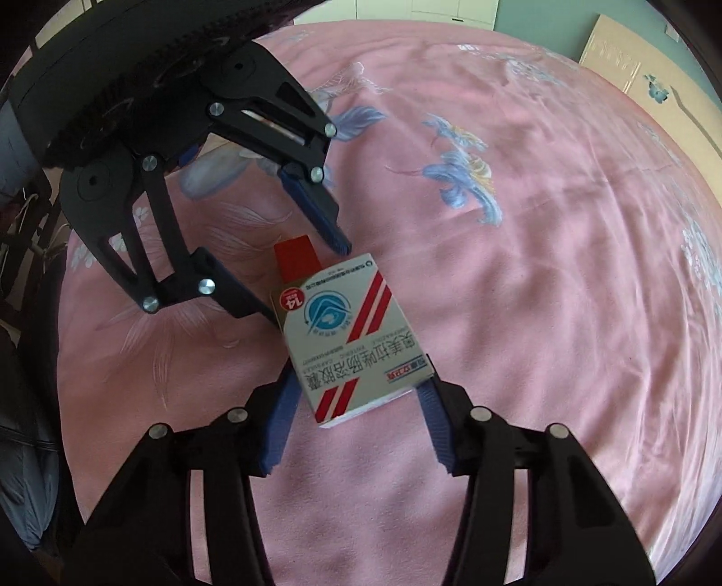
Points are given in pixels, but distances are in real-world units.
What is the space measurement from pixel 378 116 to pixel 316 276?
17.6cm

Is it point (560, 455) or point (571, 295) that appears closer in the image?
point (560, 455)

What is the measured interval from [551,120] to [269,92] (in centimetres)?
36.2

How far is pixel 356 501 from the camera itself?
10.2 cm

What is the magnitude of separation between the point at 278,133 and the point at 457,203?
0.116 m

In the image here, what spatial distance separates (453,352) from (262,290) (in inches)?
4.25

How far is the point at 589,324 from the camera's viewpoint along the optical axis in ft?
0.426

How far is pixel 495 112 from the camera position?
233 millimetres

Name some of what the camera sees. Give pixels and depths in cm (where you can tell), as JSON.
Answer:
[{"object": "medicine box", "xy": [352, 343], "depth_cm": 9.3}, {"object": "red box", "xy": [296, 259], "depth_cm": 13.8}, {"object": "cream headboard", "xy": [650, 81]}]

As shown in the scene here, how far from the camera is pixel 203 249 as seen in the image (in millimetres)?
105

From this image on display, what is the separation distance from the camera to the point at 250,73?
0.297ft

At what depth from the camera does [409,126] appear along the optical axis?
7.73 inches

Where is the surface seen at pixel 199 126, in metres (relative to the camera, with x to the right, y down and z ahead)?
(-0.065, -0.069, 0.084)

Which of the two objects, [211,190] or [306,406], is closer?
[306,406]

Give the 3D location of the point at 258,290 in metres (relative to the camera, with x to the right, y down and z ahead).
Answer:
(-0.056, -0.003, 0.150)

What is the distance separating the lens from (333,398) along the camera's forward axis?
0.085 metres

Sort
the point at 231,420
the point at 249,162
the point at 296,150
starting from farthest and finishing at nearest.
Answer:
the point at 249,162, the point at 296,150, the point at 231,420

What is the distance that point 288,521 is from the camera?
96 mm
